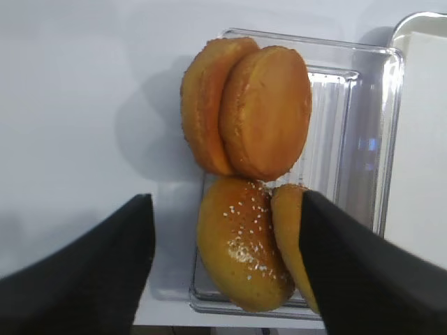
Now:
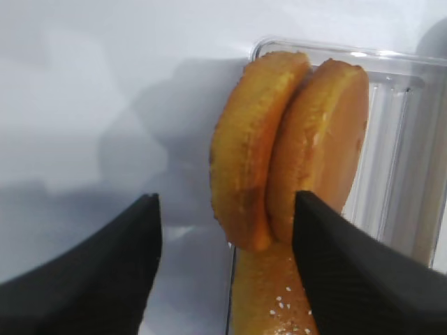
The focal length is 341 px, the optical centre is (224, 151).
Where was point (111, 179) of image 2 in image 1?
[122, 140]
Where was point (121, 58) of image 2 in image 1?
[134, 54]
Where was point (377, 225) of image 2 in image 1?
[332, 193]
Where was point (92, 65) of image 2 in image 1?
[115, 58]
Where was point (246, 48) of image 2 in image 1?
hidden
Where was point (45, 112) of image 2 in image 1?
[80, 90]
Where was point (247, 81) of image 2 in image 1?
[208, 48]
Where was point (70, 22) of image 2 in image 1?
[103, 30]
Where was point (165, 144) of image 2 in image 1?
[163, 116]
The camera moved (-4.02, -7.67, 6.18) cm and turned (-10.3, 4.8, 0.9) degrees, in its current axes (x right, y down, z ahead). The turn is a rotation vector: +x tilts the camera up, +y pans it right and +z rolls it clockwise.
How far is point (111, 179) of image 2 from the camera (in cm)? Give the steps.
Match in image 1: (122, 140)
Lens distortion: small
Without the rotation = (122, 140) rotated by (10.3, -4.8, -0.9) degrees = (87, 78)
Parallax in y = 78 - 179 = -101 px
Pixels from centre = 78 - 151 = -73 px
Depth = (focal length · move down - pixels from centre · move ahead) / parallax = (341 · (-7.67) - (-73) · 6.18) / (-101) = (-2615.47 - (-451.14)) / (-101) = -2164.33 / (-101) = 21.4 cm
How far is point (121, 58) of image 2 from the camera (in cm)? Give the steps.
Match in image 1: (134, 54)
Lens distortion: small
Without the rotation = (134, 54) rotated by (10.3, -4.8, -0.9) degrees = (93, -19)
Parallax in y = -19 - 58 = -77 px
Pixels from centre = -19 - 151 = -170 px
Depth = (focal length · move down - pixels from centre · move ahead) / parallax = (341 · (-7.67) - (-170) · 6.18) / (-77) = (-2615.47 - (-1050.6)) / (-77) = -1564.87 / (-77) = 20.3 cm
